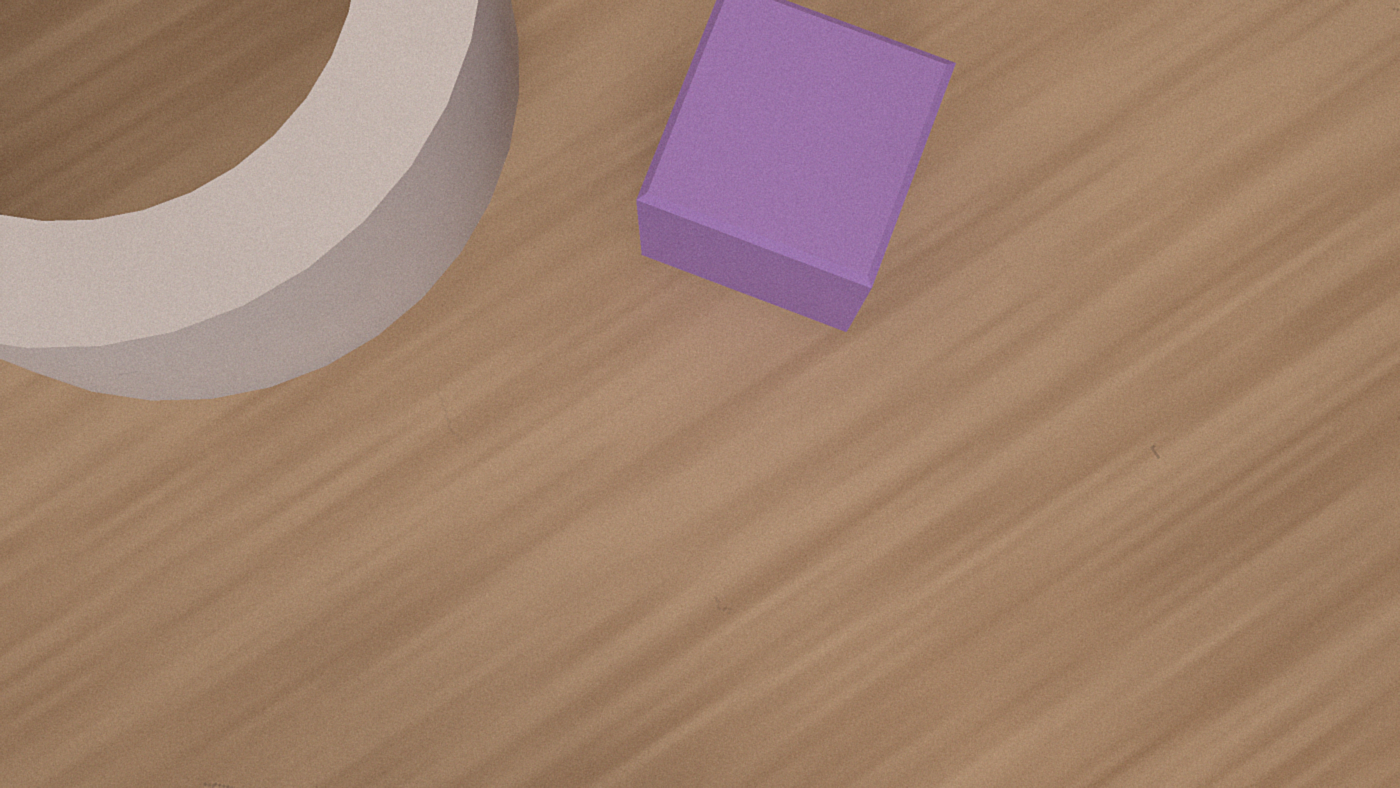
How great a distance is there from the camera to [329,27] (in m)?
0.258

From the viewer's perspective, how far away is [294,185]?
0.205 m

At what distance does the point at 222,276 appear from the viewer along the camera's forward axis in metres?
0.203

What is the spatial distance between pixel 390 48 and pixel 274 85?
57 mm

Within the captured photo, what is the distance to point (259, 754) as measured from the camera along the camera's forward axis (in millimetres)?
241

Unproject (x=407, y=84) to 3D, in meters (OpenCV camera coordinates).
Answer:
(-0.039, -0.041, 0.207)

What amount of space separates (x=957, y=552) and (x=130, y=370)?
0.128 m

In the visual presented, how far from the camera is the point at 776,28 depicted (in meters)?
0.222

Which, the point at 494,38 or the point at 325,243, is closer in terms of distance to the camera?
the point at 325,243

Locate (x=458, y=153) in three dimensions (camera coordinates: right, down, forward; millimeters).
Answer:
(-35, -35, 223)

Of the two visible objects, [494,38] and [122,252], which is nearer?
[122,252]

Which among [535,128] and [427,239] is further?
[535,128]

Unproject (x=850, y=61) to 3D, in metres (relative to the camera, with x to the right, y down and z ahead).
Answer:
(0.022, -0.048, 0.221)

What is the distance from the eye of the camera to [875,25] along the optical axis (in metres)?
0.260

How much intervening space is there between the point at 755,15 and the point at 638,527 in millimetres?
82

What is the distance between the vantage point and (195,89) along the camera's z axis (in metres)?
0.256

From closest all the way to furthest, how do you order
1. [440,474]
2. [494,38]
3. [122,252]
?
[122,252] → [494,38] → [440,474]

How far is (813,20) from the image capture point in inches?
8.75

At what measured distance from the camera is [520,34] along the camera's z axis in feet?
0.848

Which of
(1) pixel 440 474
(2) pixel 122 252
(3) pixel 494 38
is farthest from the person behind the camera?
(1) pixel 440 474

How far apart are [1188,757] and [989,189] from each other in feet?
0.315

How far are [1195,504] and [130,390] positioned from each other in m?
0.169

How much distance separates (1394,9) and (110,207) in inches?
8.53
